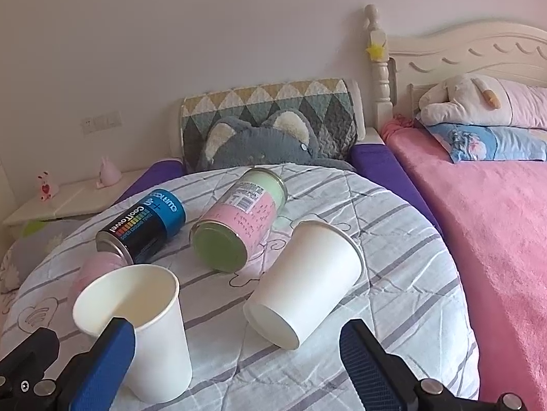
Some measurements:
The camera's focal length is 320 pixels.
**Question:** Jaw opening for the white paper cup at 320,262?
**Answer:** 5.8 centimetres.

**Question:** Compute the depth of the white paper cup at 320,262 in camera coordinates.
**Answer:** 23.5 centimetres.

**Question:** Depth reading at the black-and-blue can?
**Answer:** 35.8 centimetres.

